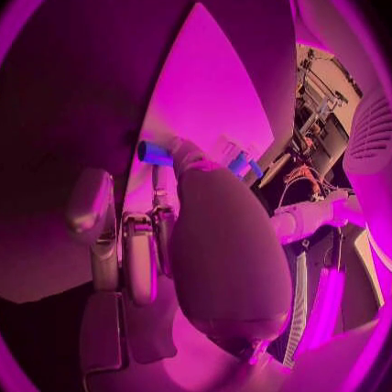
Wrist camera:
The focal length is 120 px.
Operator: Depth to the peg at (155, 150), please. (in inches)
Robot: 3.8 in.
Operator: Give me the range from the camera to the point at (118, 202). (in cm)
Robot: 12.9 cm.
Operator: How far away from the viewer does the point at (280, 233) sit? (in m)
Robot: 0.362 m.
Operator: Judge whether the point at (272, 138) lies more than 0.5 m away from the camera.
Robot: No.
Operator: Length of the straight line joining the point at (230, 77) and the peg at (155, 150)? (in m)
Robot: 0.093 m.
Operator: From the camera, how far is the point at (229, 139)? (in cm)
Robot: 15.9 cm.
